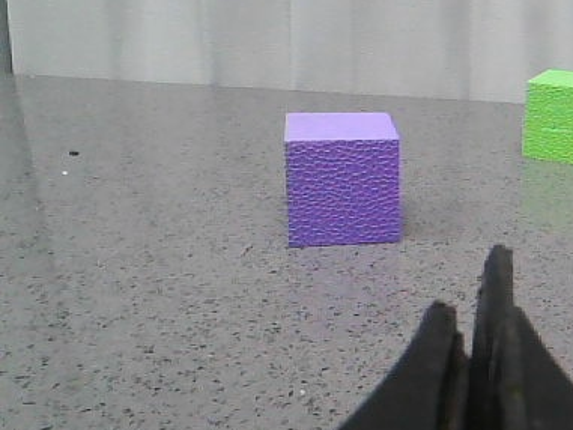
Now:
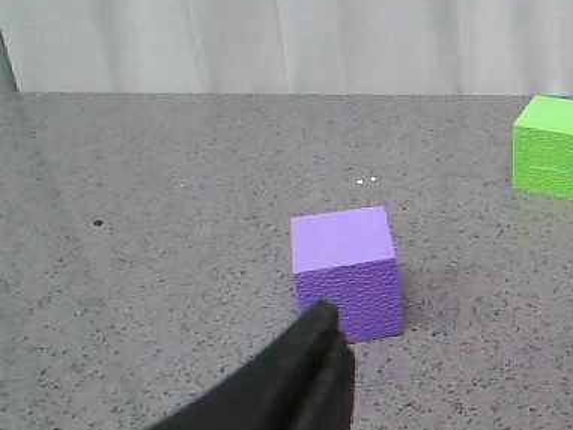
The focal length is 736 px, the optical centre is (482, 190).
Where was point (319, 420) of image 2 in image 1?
on the gripper
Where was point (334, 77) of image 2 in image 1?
[340, 74]
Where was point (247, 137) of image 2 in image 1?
[245, 112]
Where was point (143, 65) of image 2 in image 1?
[146, 52]
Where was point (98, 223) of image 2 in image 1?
[74, 153]
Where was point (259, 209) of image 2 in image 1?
[250, 154]
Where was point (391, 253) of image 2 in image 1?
[395, 136]
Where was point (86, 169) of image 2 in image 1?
[71, 121]
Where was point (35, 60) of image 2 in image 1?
[36, 41]
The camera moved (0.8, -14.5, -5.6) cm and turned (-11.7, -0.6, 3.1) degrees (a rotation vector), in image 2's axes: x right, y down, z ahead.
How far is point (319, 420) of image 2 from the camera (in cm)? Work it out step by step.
In image 1: it moves with the camera, so can't triangulate
Depth by eye ≈ 9.5 cm
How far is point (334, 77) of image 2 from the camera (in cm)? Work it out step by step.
In image 1: (340, 74)
Lens distortion: small
With the camera's turn undone = (340, 74) rotated by (11.7, 0.6, -3.1) degrees = (330, -79)
Parallax in y = -79 - 77 = -156 px
Pixels from centre = -79 - 190 = -269 px
Depth = (focal length · move down - pixels from centre · move ahead) / parallax = (736 · (-14.5) - (-269) · (-5.6)) / (-156) = (-10672 - 1506.4) / (-156) = -12178.4 / (-156) = 78.1 cm
